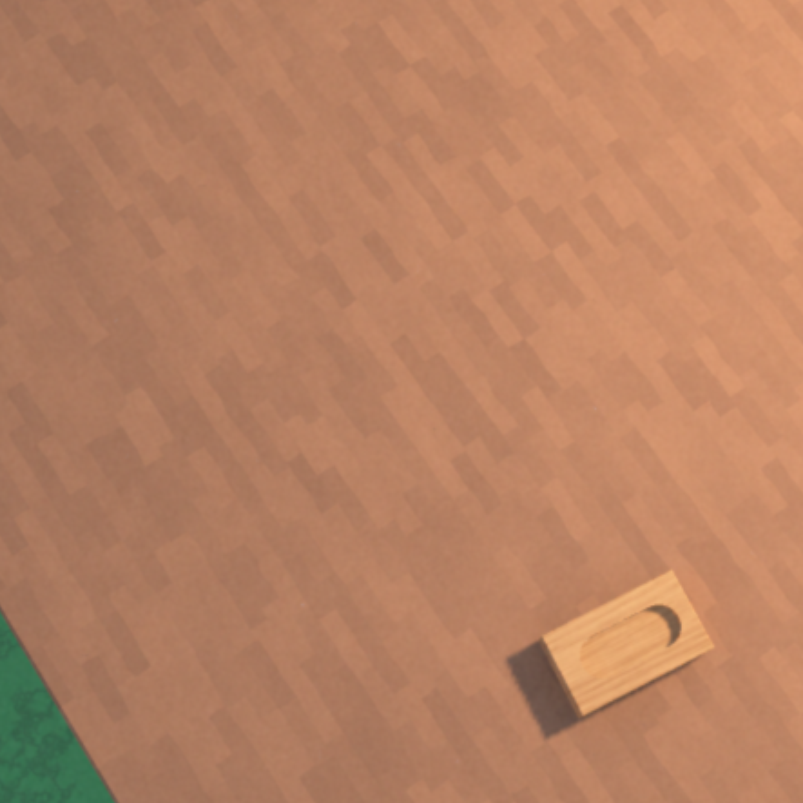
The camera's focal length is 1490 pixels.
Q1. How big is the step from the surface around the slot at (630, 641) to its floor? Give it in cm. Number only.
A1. 0.6

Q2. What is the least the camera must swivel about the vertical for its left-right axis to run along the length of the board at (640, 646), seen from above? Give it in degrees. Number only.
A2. 26

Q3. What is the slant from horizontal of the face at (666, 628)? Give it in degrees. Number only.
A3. 0

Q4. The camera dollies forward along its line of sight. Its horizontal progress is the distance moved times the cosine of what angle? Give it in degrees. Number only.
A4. 75

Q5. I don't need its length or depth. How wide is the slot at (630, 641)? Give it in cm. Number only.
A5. 2.1

